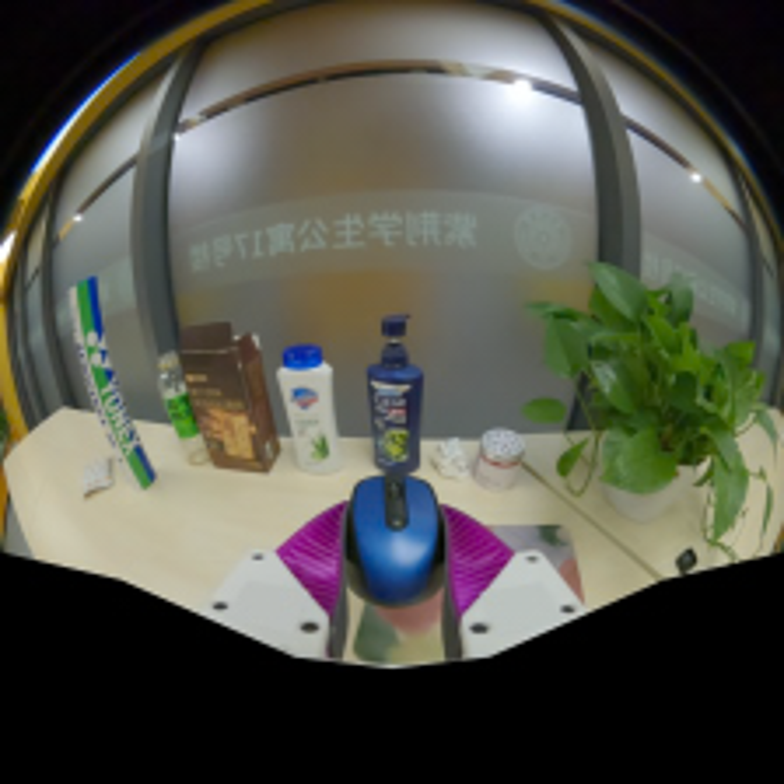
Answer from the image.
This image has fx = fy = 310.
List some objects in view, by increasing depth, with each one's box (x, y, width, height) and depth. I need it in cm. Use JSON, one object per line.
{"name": "brown cardboard box", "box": [178, 322, 102, 150], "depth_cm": 39.5}
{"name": "dark blue pump bottle", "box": [368, 315, 56, 161], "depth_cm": 40.2}
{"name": "white bottle", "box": [276, 343, 67, 129], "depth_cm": 40.2}
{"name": "white cylindrical container", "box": [472, 430, 53, 60], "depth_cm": 40.6}
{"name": "clear green plastic bottle", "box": [158, 350, 52, 116], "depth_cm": 41.0}
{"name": "crumpled white paper", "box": [430, 438, 39, 42], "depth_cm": 46.8}

